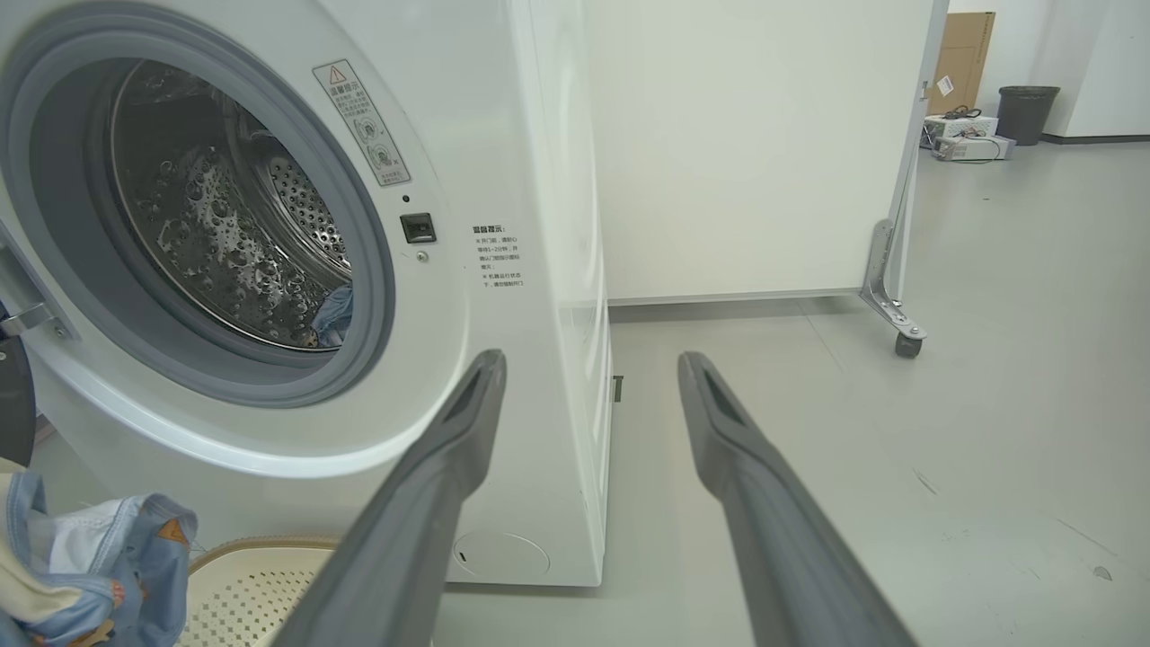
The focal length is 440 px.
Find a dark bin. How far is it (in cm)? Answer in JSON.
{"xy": [1028, 100], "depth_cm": 205.1}
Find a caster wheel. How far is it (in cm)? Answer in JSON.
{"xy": [908, 347], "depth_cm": 86.1}
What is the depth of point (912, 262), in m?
1.219
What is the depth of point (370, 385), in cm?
41.1
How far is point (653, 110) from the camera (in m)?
0.826
